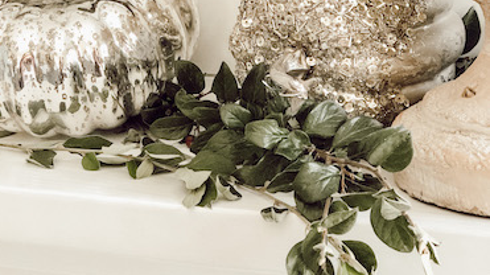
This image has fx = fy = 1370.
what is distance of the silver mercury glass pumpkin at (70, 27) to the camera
1.071 meters.
